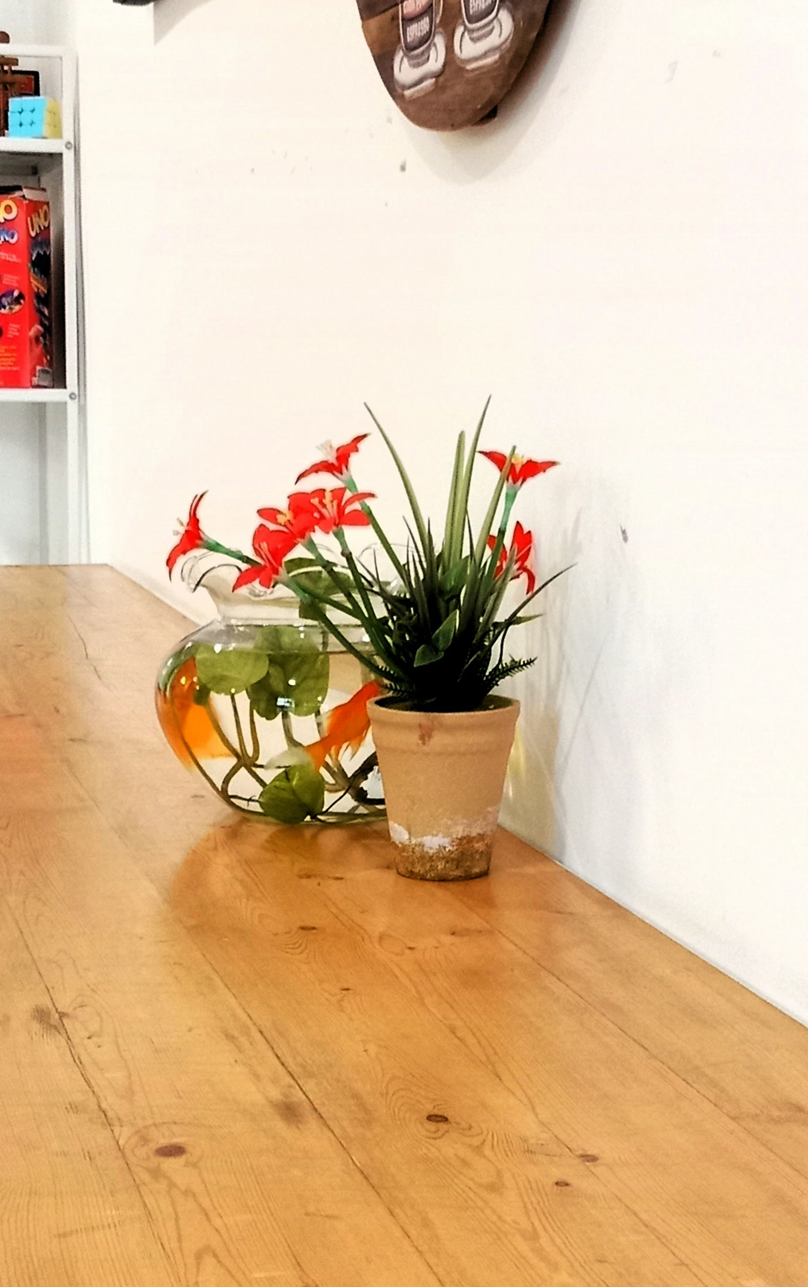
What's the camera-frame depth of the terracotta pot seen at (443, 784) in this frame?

4.7 feet.

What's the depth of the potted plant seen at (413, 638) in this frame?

4.8 feet.

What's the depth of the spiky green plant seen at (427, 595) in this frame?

4.8 feet.

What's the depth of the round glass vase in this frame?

5.1 feet.

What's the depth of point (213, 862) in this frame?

5.0 feet.

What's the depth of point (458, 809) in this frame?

4.8 feet.

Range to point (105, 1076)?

3.9 feet.

